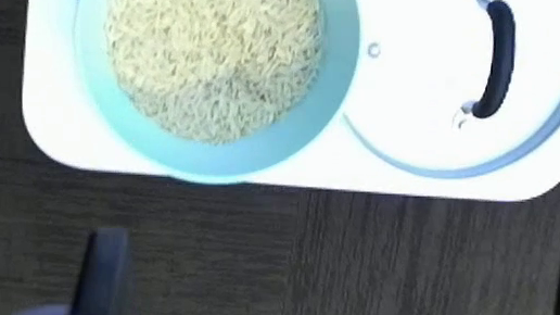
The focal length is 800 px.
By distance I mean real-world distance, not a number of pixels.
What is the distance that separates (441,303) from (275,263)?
272mm

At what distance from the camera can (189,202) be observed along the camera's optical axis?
1172mm

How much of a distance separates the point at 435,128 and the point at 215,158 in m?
0.150

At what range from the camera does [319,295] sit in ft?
4.078

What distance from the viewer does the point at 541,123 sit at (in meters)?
0.520

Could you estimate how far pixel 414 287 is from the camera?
1261 millimetres

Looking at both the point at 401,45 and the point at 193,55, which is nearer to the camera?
the point at 193,55

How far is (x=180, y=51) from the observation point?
1.462ft

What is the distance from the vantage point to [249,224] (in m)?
1.195

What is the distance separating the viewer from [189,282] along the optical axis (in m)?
1.206

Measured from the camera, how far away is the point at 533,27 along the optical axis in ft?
1.639

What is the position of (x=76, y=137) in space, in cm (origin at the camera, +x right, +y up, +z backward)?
(-12.5, 1.2, -47.7)

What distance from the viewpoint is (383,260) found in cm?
124.3

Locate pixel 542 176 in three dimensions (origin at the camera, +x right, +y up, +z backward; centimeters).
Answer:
(16.8, -1.3, -53.8)

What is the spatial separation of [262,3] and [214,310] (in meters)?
0.851

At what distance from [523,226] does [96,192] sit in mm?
647

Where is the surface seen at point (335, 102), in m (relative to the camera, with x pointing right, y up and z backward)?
(0.029, 0.029, -0.429)

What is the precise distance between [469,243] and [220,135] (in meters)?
0.873

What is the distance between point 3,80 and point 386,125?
744mm

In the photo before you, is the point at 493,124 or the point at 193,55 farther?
the point at 493,124

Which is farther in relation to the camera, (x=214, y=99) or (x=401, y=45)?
(x=401, y=45)
